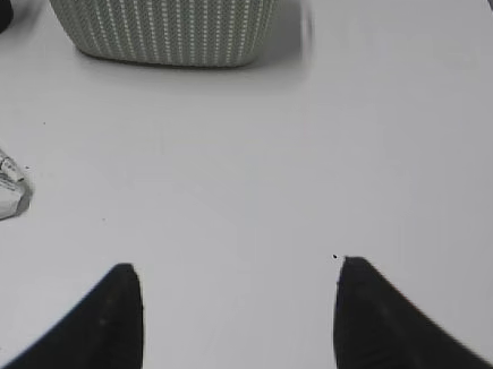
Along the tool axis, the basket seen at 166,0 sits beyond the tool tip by 35.0 centimetres.
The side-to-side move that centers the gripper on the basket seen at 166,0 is 5.2 centimetres to the left.
